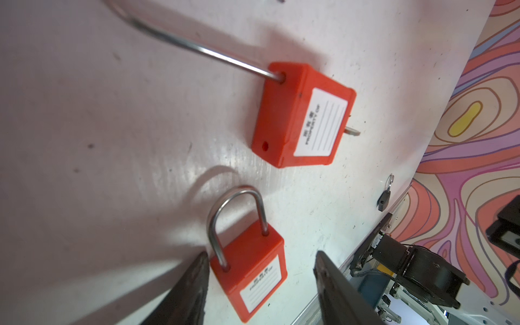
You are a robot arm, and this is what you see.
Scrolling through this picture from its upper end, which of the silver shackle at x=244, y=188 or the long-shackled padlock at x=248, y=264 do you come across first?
the silver shackle
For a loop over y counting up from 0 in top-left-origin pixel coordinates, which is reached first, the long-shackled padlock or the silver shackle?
the silver shackle
